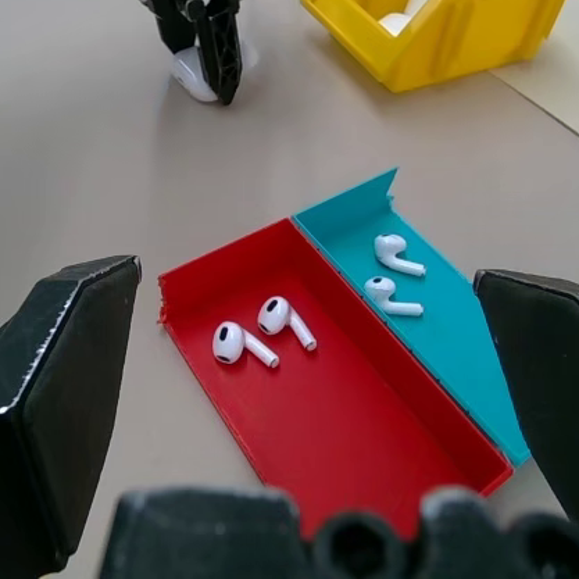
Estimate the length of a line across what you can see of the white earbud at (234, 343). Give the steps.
True size: about 2.4 cm
Edge pixels: (212, 341), (265, 346)
Size in the image = sqrt((265 - 212)^2 + (346 - 341)^2) = 53 px
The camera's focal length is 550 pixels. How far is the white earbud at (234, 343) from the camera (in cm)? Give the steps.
Distance from the camera = focal length * true size / size in the image = 550 * 2.4 / 53 = 24.9 cm
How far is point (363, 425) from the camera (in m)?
0.231
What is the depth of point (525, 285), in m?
0.085
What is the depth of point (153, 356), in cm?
25.3
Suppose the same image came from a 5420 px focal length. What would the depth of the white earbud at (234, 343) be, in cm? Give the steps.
Distance from the camera = focal length * true size / size in the image = 5420 * 2.4 / 53 = 245.4 cm
